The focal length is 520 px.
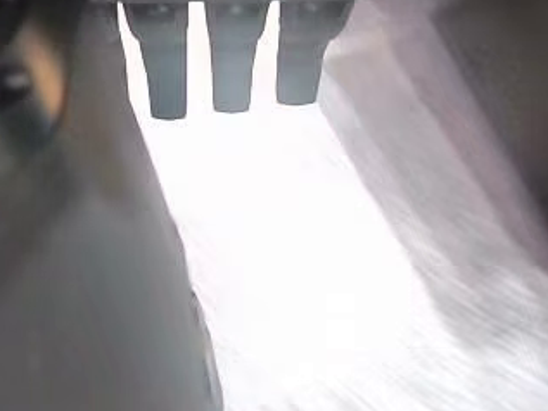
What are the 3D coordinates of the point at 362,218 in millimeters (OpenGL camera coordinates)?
(88, -11, -564)

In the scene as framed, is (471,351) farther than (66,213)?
Yes

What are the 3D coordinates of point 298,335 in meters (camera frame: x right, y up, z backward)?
(0.019, -0.117, -0.500)

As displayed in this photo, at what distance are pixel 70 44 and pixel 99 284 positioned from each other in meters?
0.033

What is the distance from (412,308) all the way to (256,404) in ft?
0.604

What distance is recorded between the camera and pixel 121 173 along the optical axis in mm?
66

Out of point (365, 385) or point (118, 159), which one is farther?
point (365, 385)

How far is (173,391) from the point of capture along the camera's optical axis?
0.090 metres

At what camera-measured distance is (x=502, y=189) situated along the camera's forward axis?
0.647 meters

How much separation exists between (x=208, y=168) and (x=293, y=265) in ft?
0.407

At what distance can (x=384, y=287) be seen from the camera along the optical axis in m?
0.548

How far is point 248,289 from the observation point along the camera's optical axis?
495 mm

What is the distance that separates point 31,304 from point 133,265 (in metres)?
0.015

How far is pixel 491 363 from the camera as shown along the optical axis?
0.565 metres

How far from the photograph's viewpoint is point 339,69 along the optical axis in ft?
2.029

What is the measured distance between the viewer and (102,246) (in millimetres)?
67

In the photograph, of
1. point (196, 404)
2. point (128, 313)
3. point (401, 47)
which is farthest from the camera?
point (401, 47)

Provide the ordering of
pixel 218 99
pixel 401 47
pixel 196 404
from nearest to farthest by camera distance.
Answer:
pixel 196 404 < pixel 218 99 < pixel 401 47

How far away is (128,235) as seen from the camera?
0.070 metres

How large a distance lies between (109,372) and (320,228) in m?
0.466

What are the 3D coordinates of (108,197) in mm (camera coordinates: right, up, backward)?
(-21, 1, -65)

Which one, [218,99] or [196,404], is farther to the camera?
[218,99]

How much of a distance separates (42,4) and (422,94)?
0.644 m
